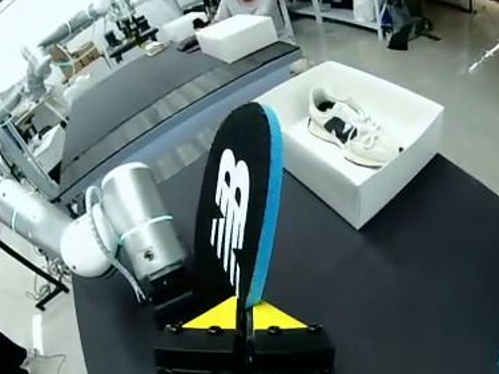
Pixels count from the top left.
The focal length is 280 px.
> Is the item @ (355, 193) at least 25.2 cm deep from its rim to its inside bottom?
No
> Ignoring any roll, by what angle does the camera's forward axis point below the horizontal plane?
45°
